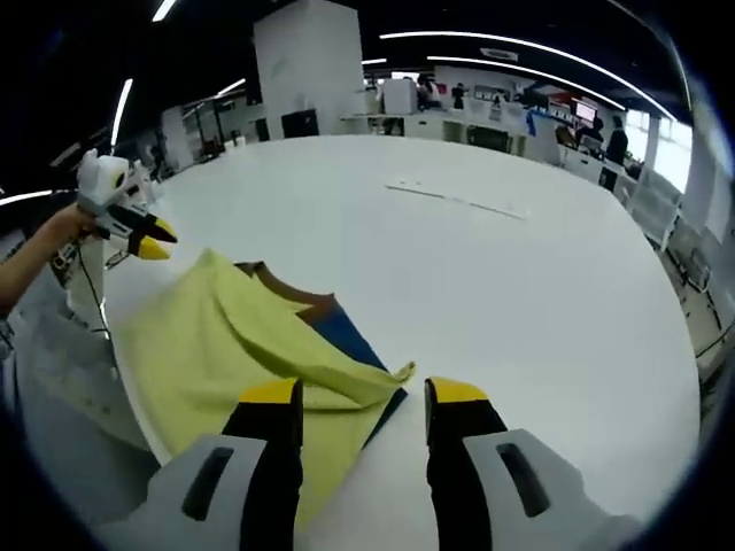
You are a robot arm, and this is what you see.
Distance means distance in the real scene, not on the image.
Kindly provide the distance between the point at (456,116) and the point at (286,116). A rough figure will do.
Around 6 feet.
Estimate the real-world distance between the point at (526,156) and the point at (509,215). A rough figure will do.
I'd say 6 feet.
0.8 feet — is the point at (252,245) closer than that to the camera? Write 1 for yes and 0 for no.
0
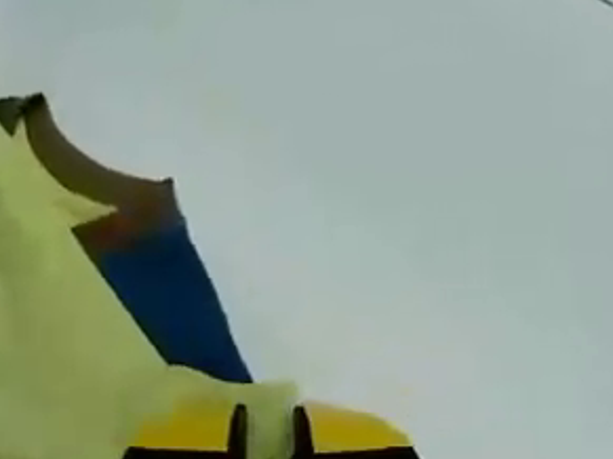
0.3 feet — is the point at (477,137) closer than that to the camera? Write 1 for yes and 0 for no.
0
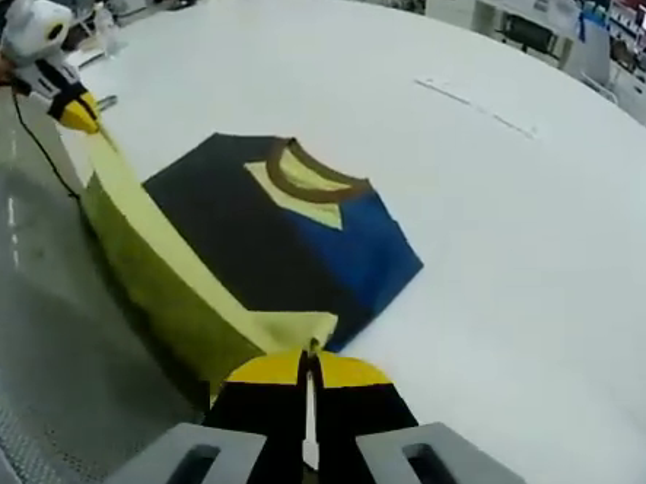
0.6 feet — is the point at (280,180) closer than that to the camera? Write 1 for yes and 0 for no.
0
